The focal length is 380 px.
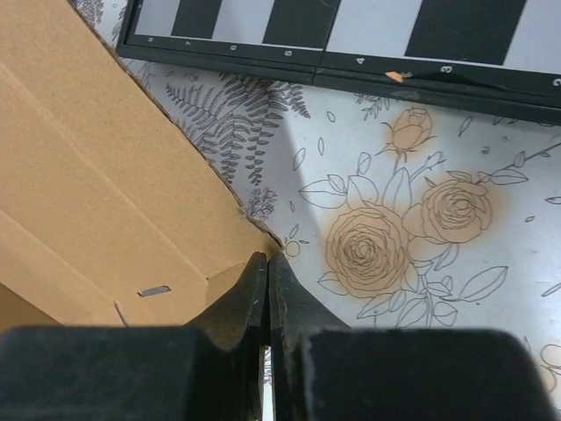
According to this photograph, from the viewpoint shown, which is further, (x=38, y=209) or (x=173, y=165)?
(x=38, y=209)

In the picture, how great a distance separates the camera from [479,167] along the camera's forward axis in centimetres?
15.2

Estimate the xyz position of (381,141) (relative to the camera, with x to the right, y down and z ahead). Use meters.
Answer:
(0.046, -0.031, 0.174)

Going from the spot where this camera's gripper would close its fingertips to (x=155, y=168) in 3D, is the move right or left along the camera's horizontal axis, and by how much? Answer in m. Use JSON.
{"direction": "left", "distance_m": 0.044}

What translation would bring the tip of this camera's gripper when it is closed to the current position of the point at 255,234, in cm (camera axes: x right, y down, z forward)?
(-0.6, -1.0, 1.3)

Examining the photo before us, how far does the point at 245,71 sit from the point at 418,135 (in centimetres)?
9.0

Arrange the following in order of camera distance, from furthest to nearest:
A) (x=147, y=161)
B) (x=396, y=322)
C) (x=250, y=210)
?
1. (x=250, y=210)
2. (x=396, y=322)
3. (x=147, y=161)

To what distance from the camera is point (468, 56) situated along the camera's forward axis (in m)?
0.14

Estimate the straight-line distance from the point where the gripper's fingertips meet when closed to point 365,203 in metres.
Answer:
0.06

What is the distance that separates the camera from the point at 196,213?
0.16 m

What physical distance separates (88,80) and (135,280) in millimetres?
102

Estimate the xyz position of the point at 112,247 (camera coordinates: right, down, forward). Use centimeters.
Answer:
(-7.9, 1.8, 17.6)

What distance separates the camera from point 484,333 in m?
0.03

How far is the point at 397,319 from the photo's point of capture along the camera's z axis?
164 millimetres

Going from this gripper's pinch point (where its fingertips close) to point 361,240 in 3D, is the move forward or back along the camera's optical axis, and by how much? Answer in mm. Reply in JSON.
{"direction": "forward", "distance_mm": 26}

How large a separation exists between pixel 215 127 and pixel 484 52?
0.14 m

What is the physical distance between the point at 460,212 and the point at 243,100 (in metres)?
0.13

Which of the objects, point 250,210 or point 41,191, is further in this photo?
point 250,210

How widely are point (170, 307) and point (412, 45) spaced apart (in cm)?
16.8

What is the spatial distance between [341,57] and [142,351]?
15.9 centimetres

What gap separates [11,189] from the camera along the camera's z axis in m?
0.16

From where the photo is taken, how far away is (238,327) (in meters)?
0.08

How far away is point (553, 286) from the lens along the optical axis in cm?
13.7

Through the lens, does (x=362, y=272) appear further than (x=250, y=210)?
No

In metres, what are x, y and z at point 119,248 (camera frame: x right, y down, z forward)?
(-0.076, 0.018, 0.176)

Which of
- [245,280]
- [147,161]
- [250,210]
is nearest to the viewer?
[245,280]

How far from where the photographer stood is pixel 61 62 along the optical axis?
123 mm
